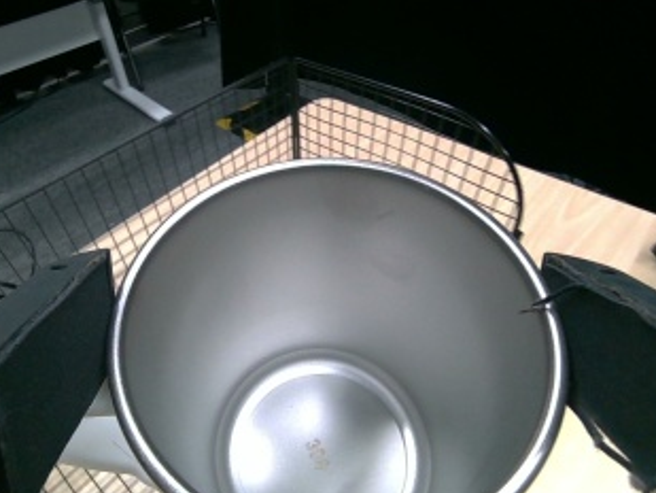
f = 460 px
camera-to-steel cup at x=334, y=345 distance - 12.9 cm
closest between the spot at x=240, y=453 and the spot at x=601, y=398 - The spot at x=601, y=398
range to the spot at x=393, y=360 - 12.3 cm
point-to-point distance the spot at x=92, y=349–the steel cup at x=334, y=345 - 6.7 cm
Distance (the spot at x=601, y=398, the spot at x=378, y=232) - 5.7 cm
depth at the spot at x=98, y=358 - 8.2 cm
